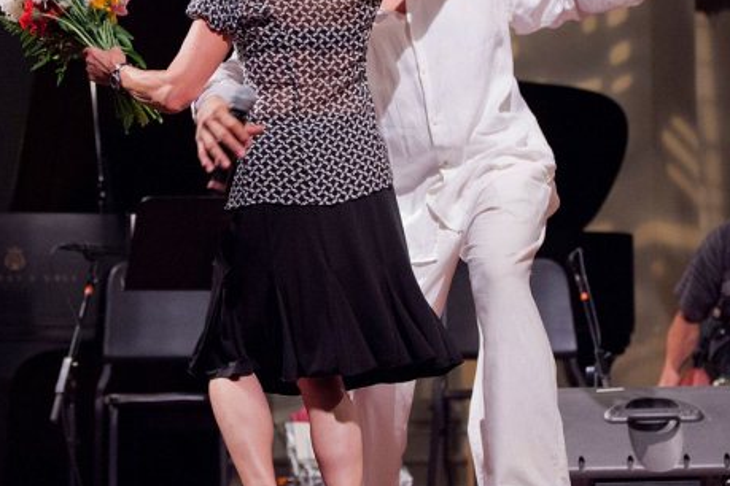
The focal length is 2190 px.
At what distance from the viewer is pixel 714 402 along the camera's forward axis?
223 inches

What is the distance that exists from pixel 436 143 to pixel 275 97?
504mm

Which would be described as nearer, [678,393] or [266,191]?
[266,191]

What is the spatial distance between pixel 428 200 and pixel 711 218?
5.65 meters

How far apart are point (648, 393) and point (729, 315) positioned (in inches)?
55.7

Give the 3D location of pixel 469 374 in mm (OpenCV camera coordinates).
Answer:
(395, 494, 8330)

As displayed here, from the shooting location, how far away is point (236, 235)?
13.8 ft

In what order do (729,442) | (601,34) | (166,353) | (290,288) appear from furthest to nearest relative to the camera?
(601,34)
(166,353)
(729,442)
(290,288)

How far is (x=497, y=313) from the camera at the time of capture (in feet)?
14.4

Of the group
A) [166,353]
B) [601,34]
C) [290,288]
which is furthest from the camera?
[601,34]

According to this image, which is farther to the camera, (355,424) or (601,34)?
(601,34)

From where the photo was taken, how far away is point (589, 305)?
627cm

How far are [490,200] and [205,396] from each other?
2.47 metres

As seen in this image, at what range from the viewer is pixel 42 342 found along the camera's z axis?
22.2 ft

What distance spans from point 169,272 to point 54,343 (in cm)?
112

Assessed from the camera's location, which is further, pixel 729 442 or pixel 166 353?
pixel 166 353

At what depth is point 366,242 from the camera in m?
4.16

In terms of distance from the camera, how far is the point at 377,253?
4172 mm

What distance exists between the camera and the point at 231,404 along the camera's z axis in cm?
418

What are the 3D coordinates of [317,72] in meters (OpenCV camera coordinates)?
(-0.09, -0.33, 4.19)

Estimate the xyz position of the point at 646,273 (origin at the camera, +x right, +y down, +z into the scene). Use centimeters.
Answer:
(109, 12, 859)

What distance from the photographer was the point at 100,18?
4.60m

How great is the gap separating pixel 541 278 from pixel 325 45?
9.50ft
